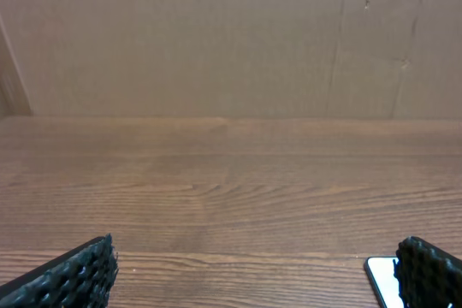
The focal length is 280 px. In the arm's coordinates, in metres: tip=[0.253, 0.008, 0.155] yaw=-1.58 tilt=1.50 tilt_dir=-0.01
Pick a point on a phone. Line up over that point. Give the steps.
Phone: pixel (379, 264)
Going straight down, the gripper lands: below the image
Offset right in the image ~ 0.136 m
Offset up in the image ~ 0.121 m
Image right, in the arm's axes = (cos(yaw), sin(yaw)) = (cos(-1.58), sin(-1.58)) = (-0.009, -1.000)
Image up, in the arm's axes = (-sin(yaw), cos(yaw)) = (1.000, -0.009)
Move = offset right * image right + offset up * image up = 0.136 * (-0.009, -1.000) + 0.121 * (1.000, -0.009) = (0.120, -0.137) m
New position = tip + move = (0.253, 0.008) + (0.120, -0.137) = (0.373, -0.129) m
Length of the move = sqrt(0.120**2 + (-0.137)**2) = 0.182 m
Lined up already (within 0.02 m)? 0.182 >= 0.02, so no
